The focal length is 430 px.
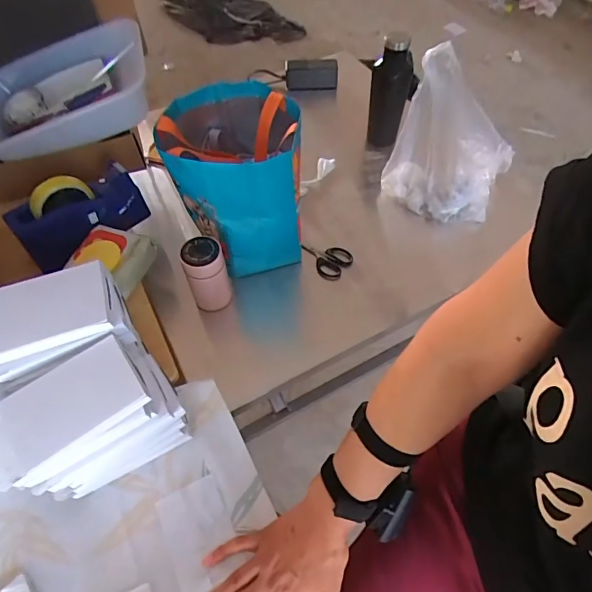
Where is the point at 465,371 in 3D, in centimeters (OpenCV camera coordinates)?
(14.2, 6.4, 36.2)

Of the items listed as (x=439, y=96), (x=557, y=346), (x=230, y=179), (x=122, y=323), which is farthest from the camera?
(x=439, y=96)

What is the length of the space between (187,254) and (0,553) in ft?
1.425

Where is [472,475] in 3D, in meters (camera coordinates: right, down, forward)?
(0.189, 0.193, 0.464)

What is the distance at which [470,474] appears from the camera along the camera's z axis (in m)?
0.466

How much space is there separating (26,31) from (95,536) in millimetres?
1100

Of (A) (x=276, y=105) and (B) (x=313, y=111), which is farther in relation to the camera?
(B) (x=313, y=111)

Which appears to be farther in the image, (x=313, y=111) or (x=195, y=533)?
(x=313, y=111)

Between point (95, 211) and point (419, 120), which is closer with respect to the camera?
point (95, 211)

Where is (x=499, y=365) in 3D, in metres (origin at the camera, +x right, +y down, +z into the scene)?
(0.163, 0.056, 0.346)

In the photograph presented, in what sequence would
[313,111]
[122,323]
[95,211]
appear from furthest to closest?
[313,111], [95,211], [122,323]

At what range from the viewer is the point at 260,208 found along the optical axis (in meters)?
0.666

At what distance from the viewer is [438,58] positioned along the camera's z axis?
2.501 ft

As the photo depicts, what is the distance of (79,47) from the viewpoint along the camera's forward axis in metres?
0.941

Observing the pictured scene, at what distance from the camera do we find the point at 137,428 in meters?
0.460

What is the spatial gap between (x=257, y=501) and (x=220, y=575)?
0.280 ft

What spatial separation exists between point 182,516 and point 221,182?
1.436ft

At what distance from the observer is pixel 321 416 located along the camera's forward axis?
3.608 ft

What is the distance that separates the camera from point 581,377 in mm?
252

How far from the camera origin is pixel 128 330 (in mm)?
491

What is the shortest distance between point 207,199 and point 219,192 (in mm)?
29

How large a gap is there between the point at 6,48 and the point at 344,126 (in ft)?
2.816

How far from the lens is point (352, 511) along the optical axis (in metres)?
0.431
